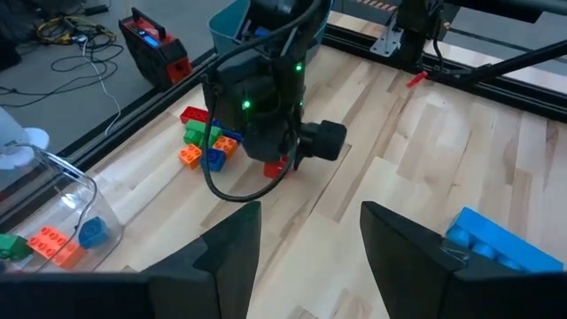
Prompt: side-to-side offset of the tiny blue one-stud block located at (x=93, y=233) from fingertips
[A] left by 27.2 cm
[B] right by 27.2 cm
Response: A

Prompt: How far must the end effector move forward until its tips are level with the tiny blue one-stud block located at (x=93, y=233)?
[A] 23.1 cm
[B] 11.7 cm
[C] 6.0 cm
[D] 45.5 cm
Response: A

